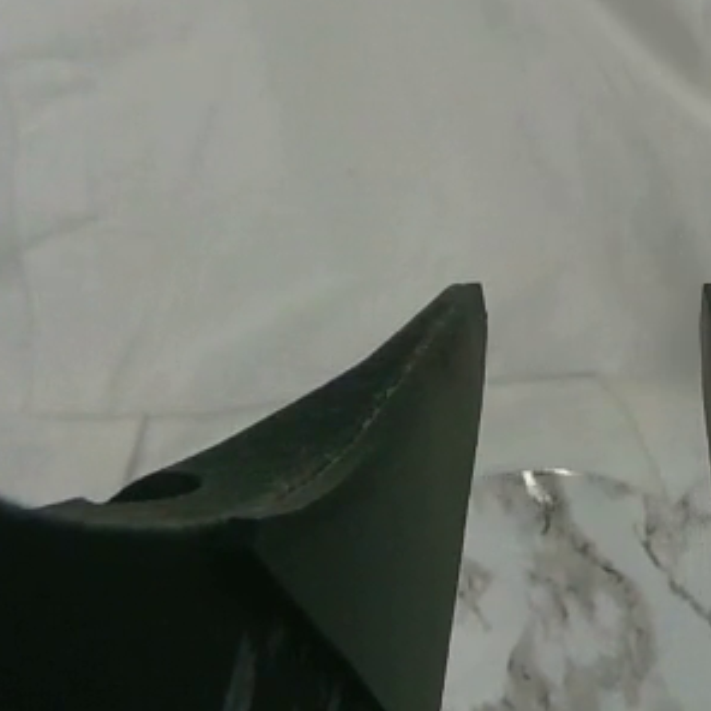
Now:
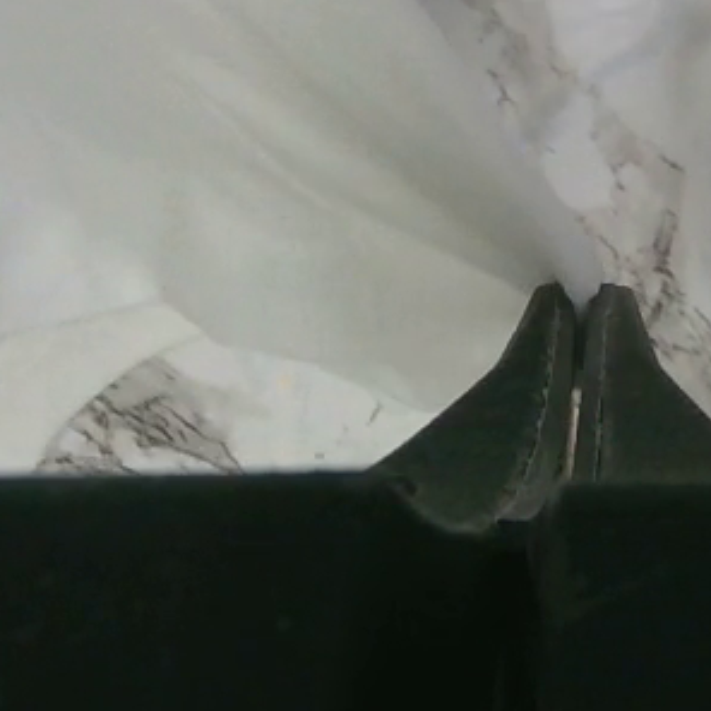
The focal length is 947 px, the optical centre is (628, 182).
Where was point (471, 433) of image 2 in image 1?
on the gripper
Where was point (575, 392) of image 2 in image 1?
on the gripper
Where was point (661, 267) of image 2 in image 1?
out of view
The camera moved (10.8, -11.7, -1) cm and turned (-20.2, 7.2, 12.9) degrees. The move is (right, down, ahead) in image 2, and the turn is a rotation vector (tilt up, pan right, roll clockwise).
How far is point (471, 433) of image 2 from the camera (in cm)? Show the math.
In image 1: it moves with the camera, so can't triangulate
Estimated depth ~ 8.9 cm
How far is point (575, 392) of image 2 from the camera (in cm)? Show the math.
In image 1: it moves with the camera, so can't triangulate
Estimated depth ~ 10.5 cm
